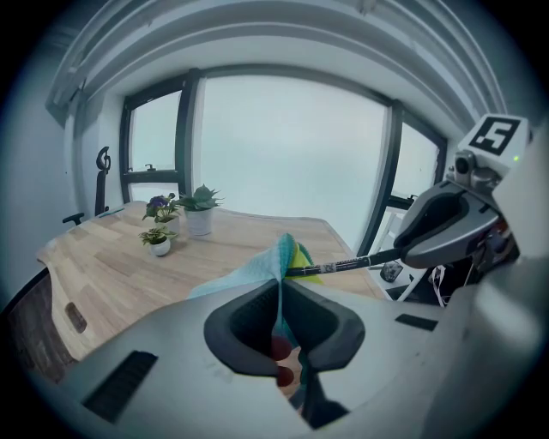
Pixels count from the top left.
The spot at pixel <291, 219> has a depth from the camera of 67 centimeters.
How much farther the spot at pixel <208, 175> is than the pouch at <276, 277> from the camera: 87 centimeters.
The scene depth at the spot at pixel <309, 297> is 7 centimeters.
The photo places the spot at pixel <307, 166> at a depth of 94 centimeters.
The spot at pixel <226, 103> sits 76 centimeters from the camera.
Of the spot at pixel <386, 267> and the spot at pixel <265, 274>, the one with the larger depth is the spot at pixel <386, 267>.
